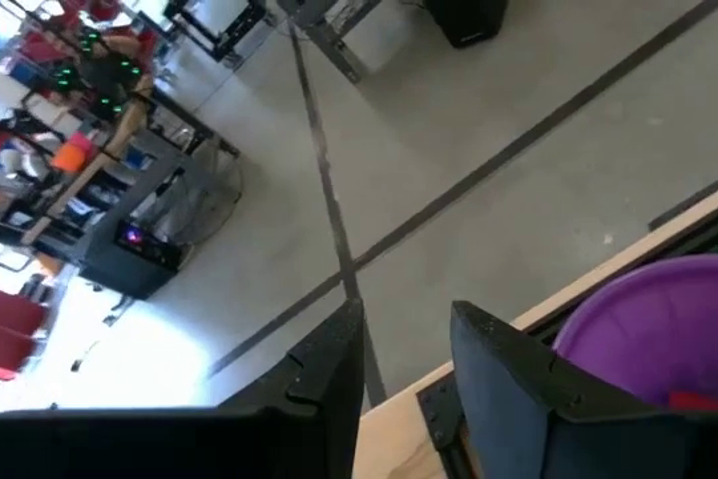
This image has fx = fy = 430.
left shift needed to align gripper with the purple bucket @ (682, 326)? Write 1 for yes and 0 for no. 0
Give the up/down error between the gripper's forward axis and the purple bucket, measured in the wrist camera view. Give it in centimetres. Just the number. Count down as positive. 9.2
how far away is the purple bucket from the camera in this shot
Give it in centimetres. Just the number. 28.1
